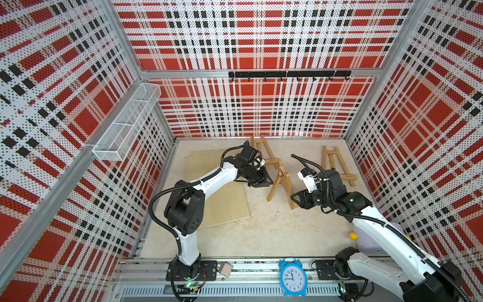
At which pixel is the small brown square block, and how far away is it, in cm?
(225, 269), 73.8 cm
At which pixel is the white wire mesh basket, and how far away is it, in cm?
(113, 144), 69.5 cm
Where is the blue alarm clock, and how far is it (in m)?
(294, 281), 0.704 m
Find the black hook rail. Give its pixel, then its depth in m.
(248, 74), 0.898 m
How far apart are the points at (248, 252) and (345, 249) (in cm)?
38.9
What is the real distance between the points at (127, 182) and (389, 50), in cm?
133.8
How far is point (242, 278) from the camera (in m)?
0.740
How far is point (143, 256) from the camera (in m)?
0.797
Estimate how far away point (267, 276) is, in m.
0.738
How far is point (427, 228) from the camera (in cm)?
70.9
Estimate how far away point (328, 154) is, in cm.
113.2
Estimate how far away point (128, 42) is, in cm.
80.6
